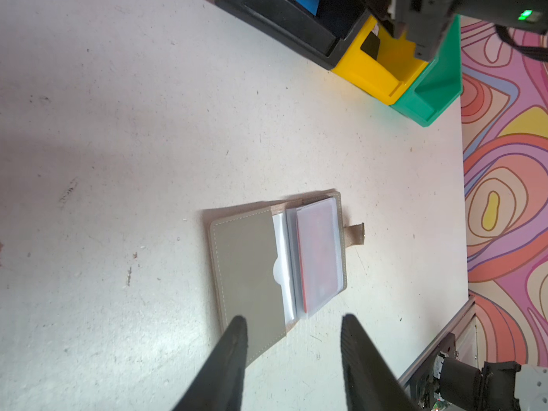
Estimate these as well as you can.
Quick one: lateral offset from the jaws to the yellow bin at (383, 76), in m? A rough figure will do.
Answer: 0.10 m to the right, roughly.
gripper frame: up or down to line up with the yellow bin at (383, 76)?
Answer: Move up.
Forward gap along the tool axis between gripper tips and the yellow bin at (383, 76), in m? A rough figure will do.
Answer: I'd say 0.25 m.
